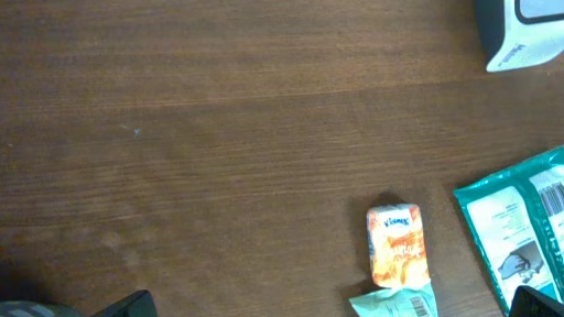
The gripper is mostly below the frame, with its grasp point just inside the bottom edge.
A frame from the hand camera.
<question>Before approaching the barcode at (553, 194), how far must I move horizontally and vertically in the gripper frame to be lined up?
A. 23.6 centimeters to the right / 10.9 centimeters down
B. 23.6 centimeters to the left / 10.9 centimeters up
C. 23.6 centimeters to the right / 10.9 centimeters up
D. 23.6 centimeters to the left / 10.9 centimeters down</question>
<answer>A.</answer>
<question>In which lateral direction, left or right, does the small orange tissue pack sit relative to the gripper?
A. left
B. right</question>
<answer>B.</answer>
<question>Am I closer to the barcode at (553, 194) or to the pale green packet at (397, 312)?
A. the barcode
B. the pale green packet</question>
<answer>B.</answer>
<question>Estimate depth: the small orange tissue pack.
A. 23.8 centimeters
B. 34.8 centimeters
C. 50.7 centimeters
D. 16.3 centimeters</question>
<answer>B.</answer>
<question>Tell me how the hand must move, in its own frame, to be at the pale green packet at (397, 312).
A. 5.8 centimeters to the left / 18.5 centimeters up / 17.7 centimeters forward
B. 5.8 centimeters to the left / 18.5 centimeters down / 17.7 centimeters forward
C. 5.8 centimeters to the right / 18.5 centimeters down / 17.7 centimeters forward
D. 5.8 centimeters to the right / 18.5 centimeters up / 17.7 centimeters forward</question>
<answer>C.</answer>
